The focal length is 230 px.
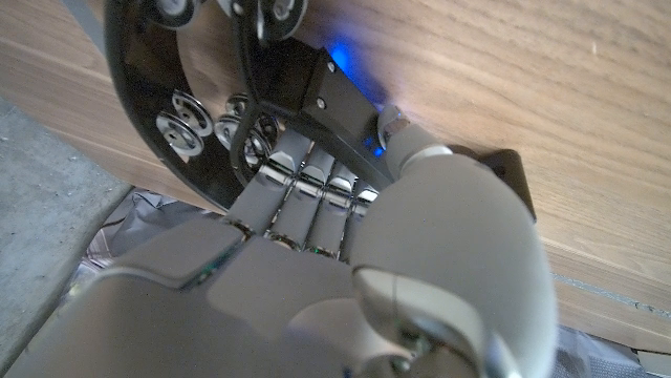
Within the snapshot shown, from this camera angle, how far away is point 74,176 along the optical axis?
401 millimetres

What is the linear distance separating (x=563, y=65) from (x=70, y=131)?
0.52m

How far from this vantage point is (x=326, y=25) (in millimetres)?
116

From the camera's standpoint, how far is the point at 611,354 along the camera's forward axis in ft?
1.96

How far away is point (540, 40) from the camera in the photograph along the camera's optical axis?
9.9 centimetres

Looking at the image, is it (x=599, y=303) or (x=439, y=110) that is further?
(x=599, y=303)

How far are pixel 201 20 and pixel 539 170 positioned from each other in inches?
9.08

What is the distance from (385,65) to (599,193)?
177 mm

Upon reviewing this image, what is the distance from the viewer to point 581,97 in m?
0.11

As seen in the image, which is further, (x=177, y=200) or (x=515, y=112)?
(x=177, y=200)

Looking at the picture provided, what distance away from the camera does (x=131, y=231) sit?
0.45m

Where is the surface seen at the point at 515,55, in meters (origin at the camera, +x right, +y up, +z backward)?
(0.080, 0.060, -0.106)

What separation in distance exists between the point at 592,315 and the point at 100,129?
83.3 cm

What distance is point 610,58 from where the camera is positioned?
98 millimetres

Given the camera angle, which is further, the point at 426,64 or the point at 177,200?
the point at 177,200

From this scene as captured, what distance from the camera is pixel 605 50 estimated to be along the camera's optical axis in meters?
0.10

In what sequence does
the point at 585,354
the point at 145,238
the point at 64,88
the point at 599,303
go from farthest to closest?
the point at 585,354 > the point at 145,238 > the point at 599,303 > the point at 64,88

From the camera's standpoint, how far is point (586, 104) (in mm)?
116

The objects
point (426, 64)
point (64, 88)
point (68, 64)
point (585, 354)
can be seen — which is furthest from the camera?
point (585, 354)

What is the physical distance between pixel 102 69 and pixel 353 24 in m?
0.22

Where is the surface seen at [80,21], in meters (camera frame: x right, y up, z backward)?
(-0.170, 0.106, -0.152)

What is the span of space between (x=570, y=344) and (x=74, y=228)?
44.23 inches

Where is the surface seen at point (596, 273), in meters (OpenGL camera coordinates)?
(0.307, -0.085, -0.278)
